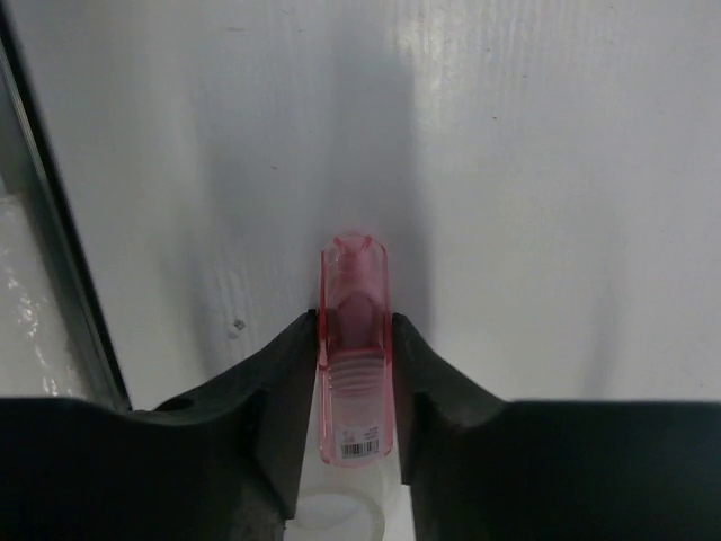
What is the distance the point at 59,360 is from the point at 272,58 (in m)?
0.120

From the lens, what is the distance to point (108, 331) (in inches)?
5.89

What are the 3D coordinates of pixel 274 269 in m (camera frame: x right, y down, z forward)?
(-0.031, 0.001, 0.142)

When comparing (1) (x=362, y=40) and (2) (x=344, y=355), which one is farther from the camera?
(2) (x=344, y=355)

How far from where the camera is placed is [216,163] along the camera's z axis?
129 millimetres

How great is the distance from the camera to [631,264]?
0.143 metres

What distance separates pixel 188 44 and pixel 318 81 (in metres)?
0.036

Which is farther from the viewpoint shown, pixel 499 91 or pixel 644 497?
pixel 499 91

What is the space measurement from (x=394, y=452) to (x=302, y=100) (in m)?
0.128

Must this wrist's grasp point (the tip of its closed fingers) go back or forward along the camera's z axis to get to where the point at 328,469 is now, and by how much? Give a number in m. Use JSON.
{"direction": "forward", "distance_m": 0.020}

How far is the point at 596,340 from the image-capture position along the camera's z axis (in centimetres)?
15.4

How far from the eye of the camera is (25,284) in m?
0.135

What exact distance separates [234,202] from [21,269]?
6.8cm

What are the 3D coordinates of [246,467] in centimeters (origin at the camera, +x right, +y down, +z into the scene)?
(-1.8, 2.9, 6.3)

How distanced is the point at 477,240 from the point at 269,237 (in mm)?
65

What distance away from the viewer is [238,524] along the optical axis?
0.224ft

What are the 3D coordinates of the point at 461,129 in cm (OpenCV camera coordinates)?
(2.6, -4.0, 12.7)

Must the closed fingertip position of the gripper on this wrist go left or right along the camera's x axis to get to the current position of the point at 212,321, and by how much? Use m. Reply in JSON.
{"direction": "left", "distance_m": 0.047}

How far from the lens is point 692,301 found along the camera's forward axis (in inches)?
5.86

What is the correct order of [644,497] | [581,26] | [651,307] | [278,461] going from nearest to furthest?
[644,497] → [278,461] → [581,26] → [651,307]

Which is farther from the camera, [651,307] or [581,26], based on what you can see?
[651,307]

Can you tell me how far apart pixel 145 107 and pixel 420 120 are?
0.255ft

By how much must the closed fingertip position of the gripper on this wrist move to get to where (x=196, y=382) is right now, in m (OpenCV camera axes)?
(-0.056, 0.022, 0.008)

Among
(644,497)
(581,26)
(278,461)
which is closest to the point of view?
(644,497)

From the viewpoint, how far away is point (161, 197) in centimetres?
13.3

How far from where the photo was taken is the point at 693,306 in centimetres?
14.9

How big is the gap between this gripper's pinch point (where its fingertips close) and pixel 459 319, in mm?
36
